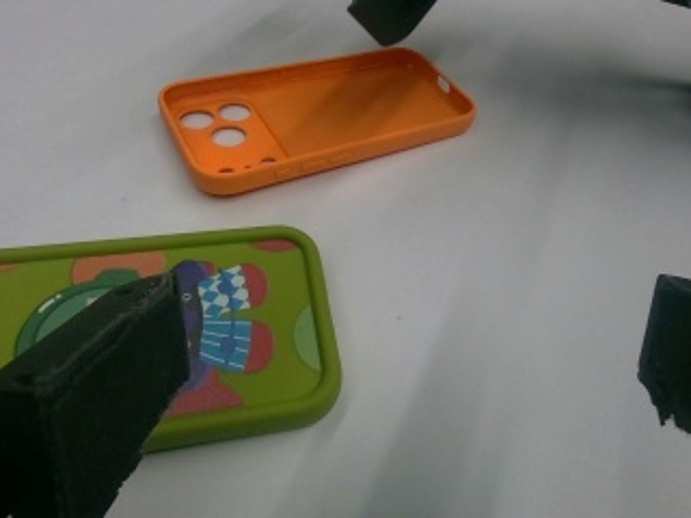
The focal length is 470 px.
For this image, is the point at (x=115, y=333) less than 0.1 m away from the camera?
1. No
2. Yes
2. Yes
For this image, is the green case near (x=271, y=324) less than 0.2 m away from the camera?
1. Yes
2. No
1. Yes
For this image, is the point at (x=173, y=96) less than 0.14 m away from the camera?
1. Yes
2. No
2. No
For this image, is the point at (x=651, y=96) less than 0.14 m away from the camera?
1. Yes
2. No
2. No
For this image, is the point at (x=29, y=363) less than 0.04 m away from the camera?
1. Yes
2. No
2. No
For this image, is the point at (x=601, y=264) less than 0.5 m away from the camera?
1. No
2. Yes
2. Yes
